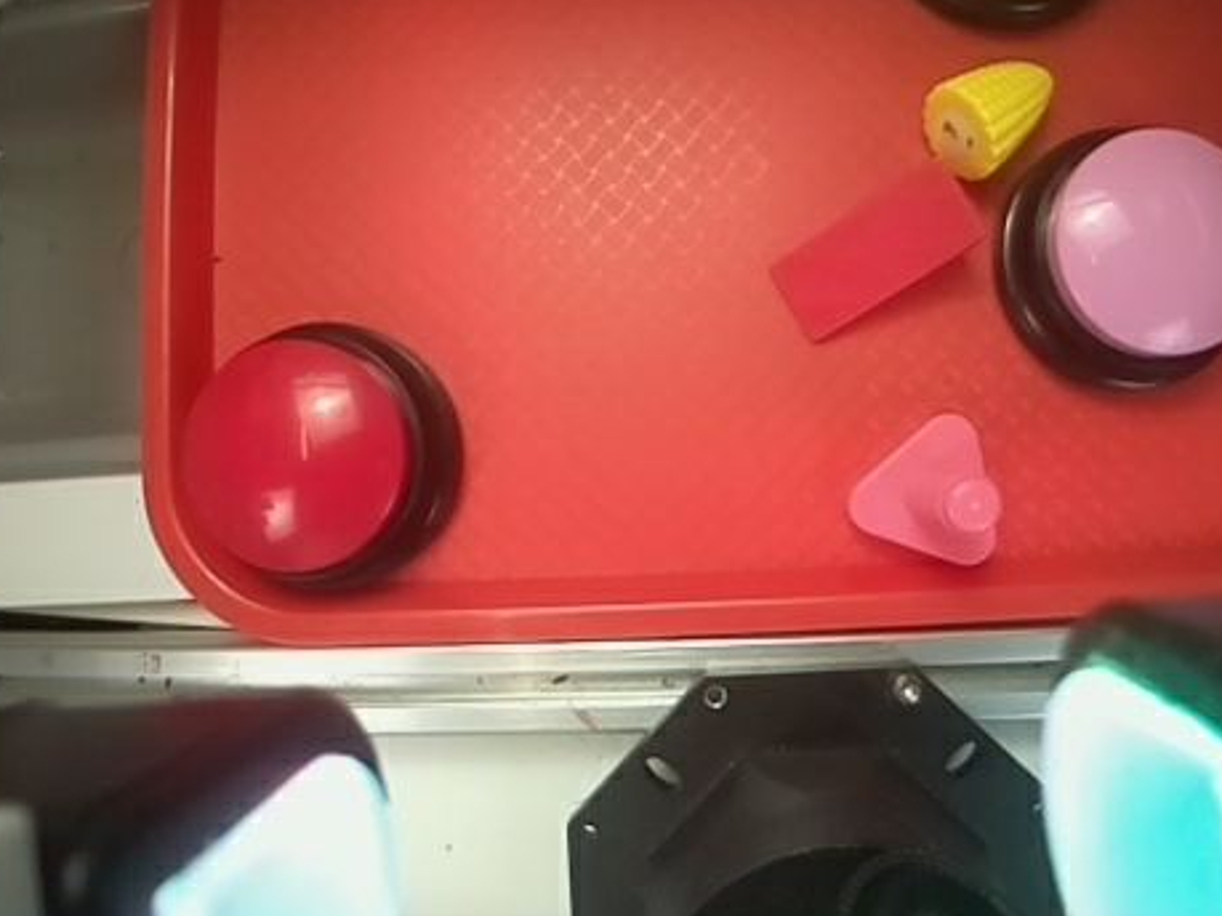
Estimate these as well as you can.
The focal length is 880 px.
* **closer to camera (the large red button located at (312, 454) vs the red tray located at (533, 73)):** large red button
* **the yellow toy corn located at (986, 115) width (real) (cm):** 4
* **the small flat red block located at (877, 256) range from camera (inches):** 11
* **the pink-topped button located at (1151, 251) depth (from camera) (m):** 0.27
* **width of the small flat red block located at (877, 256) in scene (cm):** 3
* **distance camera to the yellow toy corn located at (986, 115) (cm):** 27
